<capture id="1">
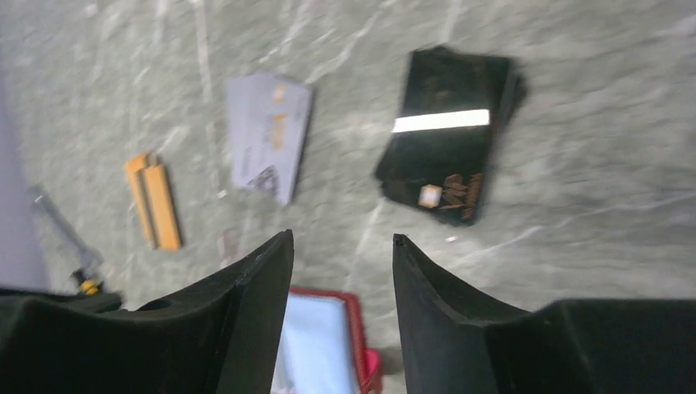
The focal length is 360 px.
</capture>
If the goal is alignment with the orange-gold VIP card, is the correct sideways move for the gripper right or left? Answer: Left
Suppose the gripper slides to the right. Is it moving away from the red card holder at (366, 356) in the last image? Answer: No
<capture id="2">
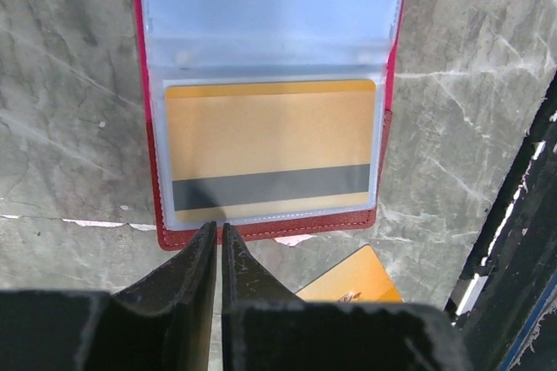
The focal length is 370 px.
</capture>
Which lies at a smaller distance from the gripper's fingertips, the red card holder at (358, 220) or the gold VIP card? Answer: The gold VIP card
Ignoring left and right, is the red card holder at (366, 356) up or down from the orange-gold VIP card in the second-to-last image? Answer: Down
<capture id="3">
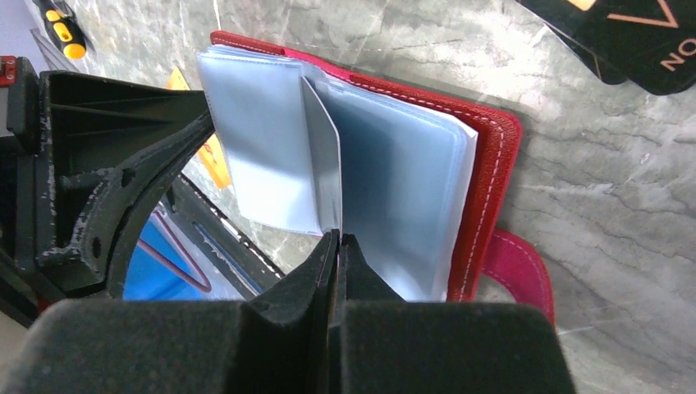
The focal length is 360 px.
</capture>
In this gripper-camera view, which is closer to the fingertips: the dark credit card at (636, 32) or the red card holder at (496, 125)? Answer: The red card holder
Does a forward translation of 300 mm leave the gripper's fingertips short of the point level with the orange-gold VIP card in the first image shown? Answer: No
